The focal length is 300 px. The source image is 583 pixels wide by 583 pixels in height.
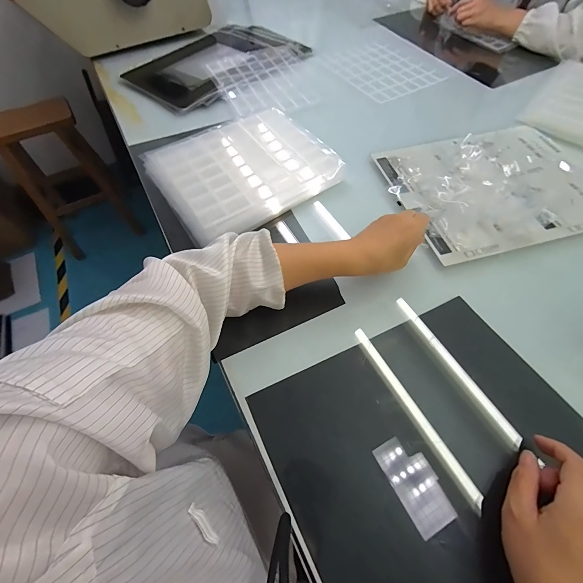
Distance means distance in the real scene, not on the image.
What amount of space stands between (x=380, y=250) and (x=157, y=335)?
0.847ft

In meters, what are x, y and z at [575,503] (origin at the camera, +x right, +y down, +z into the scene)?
(0.230, 0.171, 0.240)

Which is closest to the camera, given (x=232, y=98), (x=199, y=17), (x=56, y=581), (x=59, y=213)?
(x=56, y=581)

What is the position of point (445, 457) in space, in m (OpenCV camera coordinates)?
(0.410, 0.442, 0.787)

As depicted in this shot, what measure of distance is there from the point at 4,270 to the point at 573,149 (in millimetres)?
2008

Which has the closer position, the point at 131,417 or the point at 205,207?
the point at 131,417

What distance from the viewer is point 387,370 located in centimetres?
99.1

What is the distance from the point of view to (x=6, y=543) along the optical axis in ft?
0.39

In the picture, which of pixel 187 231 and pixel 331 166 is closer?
pixel 187 231

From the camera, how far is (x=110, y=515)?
148 mm

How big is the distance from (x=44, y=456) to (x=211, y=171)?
0.46 m

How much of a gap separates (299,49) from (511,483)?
99.9cm

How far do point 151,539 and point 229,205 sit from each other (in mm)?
404

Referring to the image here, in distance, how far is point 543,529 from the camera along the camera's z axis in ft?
0.79

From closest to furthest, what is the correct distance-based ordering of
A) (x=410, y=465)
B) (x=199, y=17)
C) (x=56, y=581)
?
(x=56, y=581) < (x=199, y=17) < (x=410, y=465)

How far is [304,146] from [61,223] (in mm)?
1517

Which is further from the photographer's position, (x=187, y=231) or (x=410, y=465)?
(x=410, y=465)

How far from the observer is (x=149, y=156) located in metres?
0.53

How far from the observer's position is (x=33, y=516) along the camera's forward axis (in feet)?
0.41

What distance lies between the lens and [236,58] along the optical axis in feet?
2.47

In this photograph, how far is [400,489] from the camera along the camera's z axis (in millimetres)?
2147

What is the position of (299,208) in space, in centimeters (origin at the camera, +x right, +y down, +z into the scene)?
(1.3, -13.8, 49.5)

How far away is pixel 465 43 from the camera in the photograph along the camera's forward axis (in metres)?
0.88
